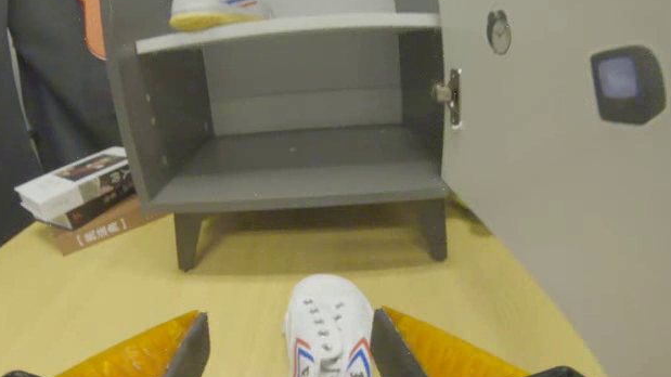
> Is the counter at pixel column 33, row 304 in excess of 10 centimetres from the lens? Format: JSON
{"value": true}
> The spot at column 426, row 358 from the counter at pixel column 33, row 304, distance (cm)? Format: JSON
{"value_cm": 51.7}
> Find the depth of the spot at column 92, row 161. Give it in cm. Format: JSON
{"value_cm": 57.3}
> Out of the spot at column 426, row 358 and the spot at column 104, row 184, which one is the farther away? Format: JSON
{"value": "spot at column 104, row 184"}
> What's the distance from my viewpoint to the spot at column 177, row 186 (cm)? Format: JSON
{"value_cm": 39.8}
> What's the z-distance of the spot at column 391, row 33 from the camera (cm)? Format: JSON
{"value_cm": 54.6}
